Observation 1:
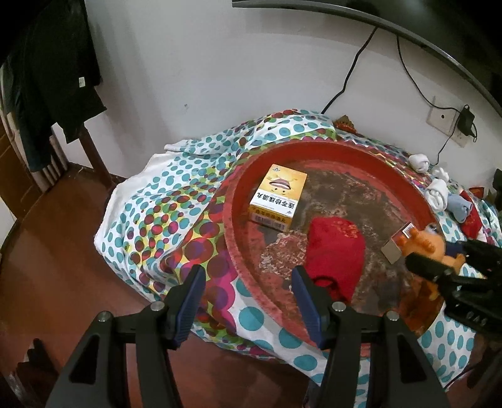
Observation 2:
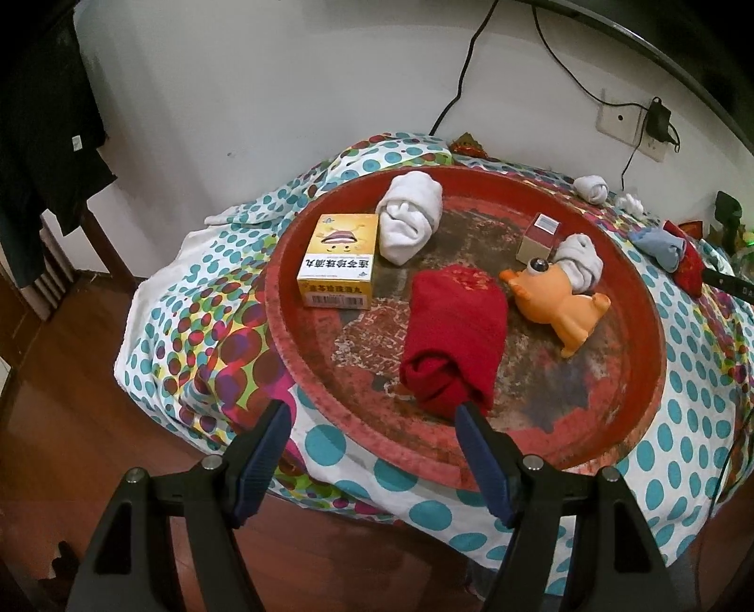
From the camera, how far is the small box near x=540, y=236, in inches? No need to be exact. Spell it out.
nine inches
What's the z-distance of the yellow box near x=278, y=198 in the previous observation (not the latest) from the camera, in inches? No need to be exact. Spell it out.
nine inches
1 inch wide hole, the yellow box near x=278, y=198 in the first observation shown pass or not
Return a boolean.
false
